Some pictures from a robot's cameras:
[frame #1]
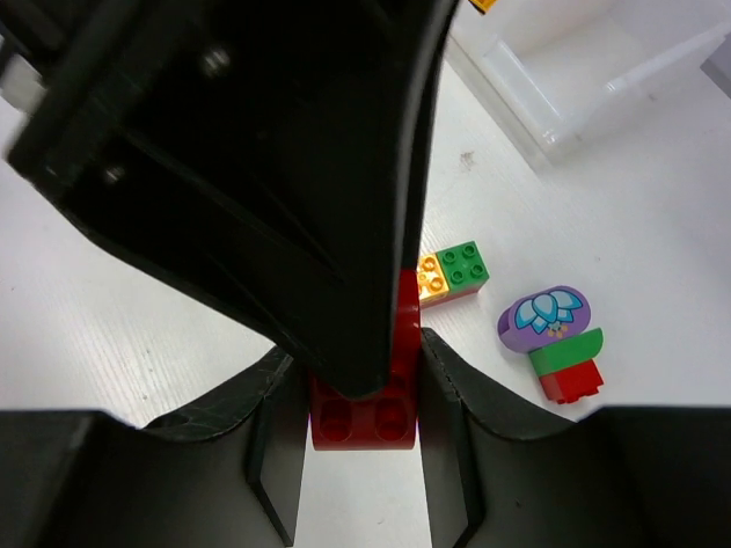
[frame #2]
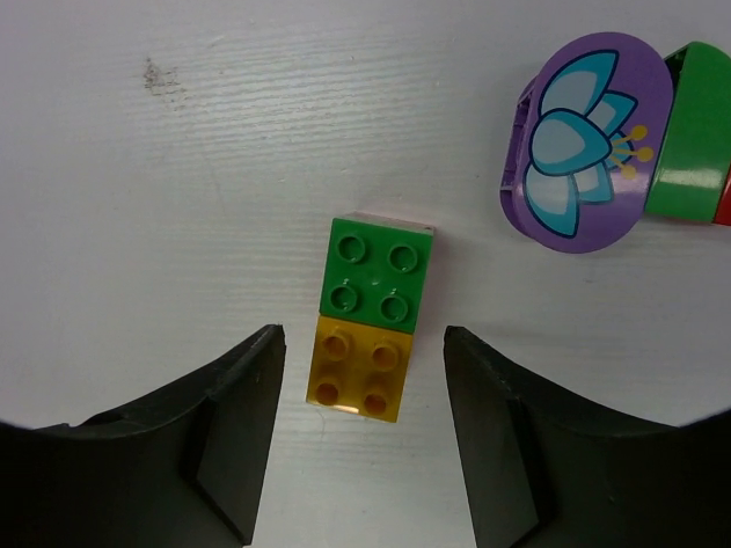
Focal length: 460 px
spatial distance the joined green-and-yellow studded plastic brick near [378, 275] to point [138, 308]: 12.0 centimetres
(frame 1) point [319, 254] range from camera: 9.0 centimetres
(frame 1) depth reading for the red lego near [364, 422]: 13.0 centimetres
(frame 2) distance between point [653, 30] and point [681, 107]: 4.3 centimetres
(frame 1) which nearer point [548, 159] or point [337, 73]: point [337, 73]
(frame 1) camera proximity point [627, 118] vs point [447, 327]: point [447, 327]
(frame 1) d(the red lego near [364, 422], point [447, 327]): 24.2 centimetres
